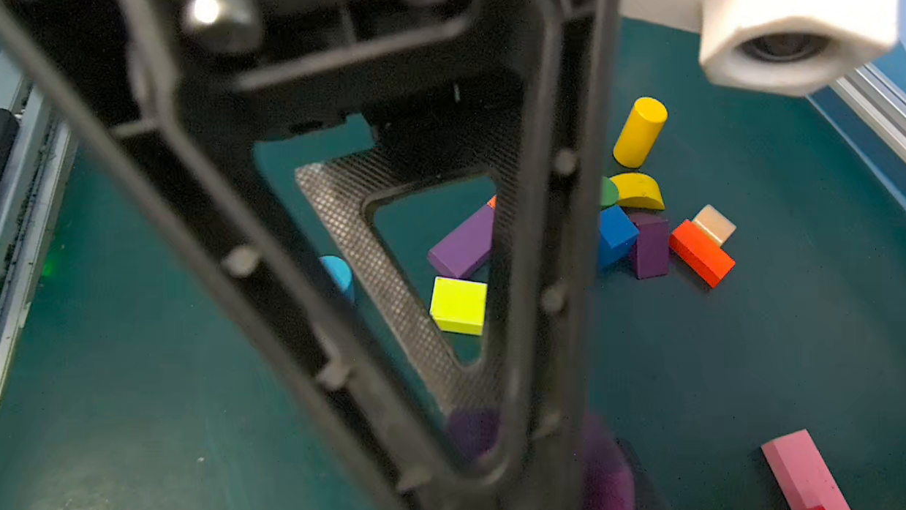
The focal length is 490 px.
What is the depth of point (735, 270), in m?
0.420
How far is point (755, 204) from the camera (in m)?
0.478
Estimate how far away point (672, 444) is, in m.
0.318
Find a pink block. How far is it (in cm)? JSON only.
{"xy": [810, 482], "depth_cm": 30.7}
